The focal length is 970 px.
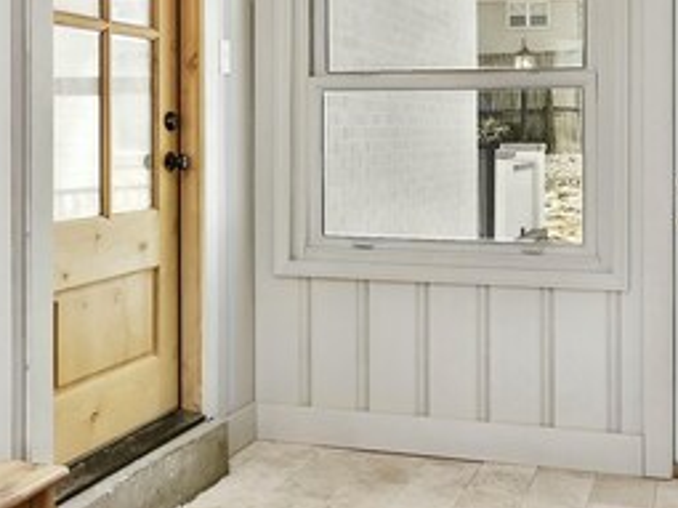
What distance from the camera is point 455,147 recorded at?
3393mm

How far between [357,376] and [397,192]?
68 cm

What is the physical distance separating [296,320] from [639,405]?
1.25m

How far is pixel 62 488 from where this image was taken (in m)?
2.71

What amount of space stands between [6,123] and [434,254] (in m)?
1.58

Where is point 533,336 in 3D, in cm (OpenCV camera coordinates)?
(67, 28, 336)

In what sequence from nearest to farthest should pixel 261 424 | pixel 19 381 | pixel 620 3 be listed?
pixel 19 381 < pixel 620 3 < pixel 261 424

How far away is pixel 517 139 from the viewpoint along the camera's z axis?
10.8ft

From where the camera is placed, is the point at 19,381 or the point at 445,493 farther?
the point at 445,493

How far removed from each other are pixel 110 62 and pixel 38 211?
59 cm

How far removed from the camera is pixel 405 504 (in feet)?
10.1

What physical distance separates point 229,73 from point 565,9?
3.90 ft

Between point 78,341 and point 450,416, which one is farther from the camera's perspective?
point 450,416

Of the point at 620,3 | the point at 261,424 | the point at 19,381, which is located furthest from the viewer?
the point at 261,424

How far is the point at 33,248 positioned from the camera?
2516 mm

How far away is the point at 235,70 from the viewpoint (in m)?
3.46

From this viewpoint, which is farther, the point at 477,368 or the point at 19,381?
the point at 477,368

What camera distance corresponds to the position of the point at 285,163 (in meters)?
3.57

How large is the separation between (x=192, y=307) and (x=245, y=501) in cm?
66

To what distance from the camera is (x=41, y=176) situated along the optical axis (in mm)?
2521

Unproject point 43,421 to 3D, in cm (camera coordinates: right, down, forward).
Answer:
(-74, 41, 259)

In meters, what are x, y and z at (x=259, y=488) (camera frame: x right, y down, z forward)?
(-0.25, 0.73, 3.23)

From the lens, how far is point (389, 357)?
11.6 feet
